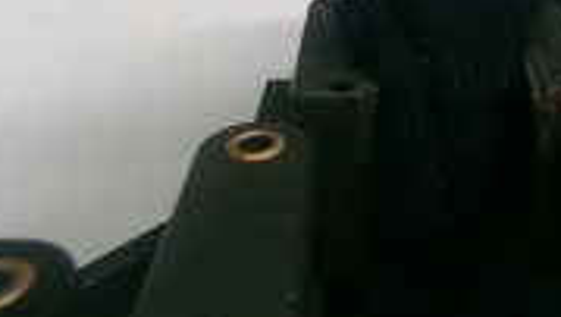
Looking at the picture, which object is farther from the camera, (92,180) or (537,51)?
(92,180)

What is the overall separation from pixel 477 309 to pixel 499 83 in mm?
31

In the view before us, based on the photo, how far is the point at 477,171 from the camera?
0.09 meters

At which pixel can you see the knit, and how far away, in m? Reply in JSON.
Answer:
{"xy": [440, 48], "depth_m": 0.090}

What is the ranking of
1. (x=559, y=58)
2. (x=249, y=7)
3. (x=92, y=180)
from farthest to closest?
(x=249, y=7) → (x=92, y=180) → (x=559, y=58)

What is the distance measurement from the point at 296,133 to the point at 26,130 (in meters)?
0.09

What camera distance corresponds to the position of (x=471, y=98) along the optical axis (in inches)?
3.48

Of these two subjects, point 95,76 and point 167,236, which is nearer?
point 167,236

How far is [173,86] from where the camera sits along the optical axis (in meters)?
0.16

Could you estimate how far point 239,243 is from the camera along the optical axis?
0.06m

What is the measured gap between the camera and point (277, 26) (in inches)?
6.66

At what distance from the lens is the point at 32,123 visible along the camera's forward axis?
148 mm

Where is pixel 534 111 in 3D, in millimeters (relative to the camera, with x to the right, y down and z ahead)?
(32, -6, 83)

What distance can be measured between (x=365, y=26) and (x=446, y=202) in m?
0.03

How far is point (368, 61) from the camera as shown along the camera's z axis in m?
0.09

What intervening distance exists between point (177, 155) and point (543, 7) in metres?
0.08

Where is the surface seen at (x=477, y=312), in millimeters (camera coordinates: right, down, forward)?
(27, 21, 91)

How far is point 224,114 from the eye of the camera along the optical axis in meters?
0.15
